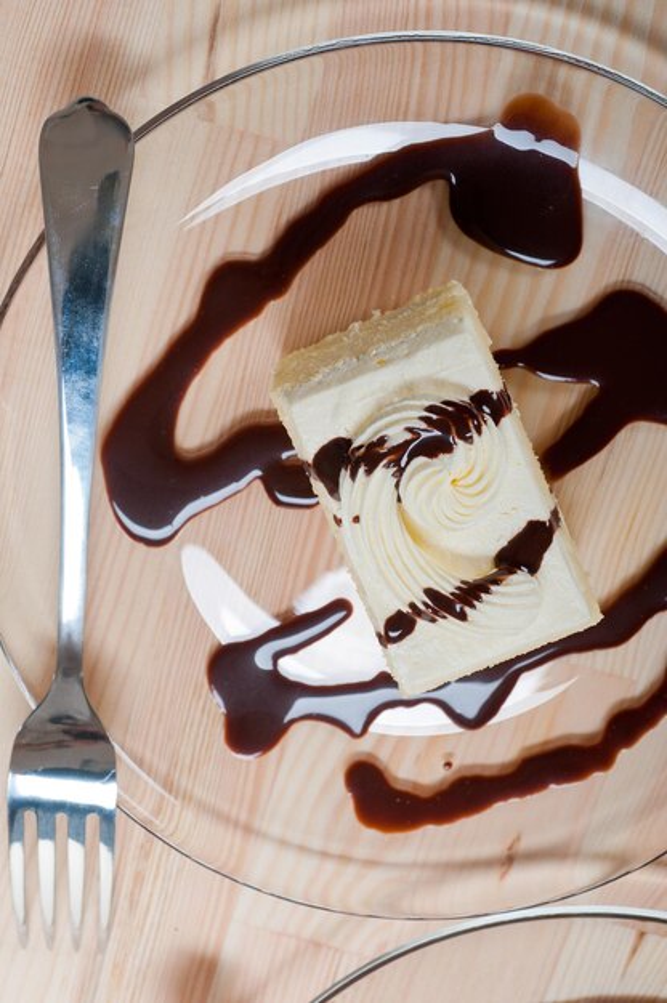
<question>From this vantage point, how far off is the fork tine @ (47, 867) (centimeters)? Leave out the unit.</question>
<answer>34.2</answer>
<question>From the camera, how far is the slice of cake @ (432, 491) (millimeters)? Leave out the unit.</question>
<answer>321</answer>
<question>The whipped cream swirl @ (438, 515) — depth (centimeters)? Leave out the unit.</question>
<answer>32.4</answer>
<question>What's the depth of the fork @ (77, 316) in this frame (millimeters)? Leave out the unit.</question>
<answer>325</answer>
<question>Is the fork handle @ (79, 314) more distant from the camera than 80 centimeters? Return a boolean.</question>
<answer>False</answer>
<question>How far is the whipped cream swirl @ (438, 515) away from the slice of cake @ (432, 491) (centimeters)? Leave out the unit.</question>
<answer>0.6</answer>
